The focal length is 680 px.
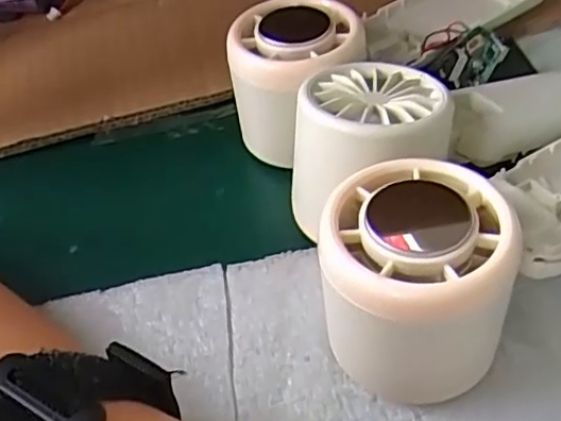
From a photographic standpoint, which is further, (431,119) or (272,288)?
(272,288)

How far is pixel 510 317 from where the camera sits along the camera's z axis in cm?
22.4

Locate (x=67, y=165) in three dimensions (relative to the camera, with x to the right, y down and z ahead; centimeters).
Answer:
(-10.1, -2.1, 31.9)

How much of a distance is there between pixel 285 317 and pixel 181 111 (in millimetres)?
131

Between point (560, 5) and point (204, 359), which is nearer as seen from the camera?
point (204, 359)

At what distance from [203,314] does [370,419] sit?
0.225 ft

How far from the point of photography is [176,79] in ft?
1.06

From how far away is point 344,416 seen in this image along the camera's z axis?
0.708 ft

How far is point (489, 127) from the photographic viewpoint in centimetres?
25.3

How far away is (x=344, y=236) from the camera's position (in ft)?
0.63

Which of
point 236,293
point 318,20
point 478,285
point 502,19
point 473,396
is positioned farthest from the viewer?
point 502,19

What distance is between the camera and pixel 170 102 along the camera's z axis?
32.4cm

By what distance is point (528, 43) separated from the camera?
1.114ft

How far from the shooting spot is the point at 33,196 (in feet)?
1.01

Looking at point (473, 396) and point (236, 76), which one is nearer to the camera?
point (473, 396)

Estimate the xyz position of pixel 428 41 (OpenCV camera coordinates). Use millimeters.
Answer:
(65, -74, 298)

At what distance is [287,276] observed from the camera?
253mm

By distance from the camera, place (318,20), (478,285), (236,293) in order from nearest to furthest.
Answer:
(478,285)
(236,293)
(318,20)

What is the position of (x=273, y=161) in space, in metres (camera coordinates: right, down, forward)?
(-0.003, -0.021, 0.293)

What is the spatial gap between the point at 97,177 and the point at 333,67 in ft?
0.41

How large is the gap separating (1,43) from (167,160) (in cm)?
13.6

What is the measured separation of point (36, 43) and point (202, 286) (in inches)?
7.71

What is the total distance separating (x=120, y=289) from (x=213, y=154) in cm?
8.5
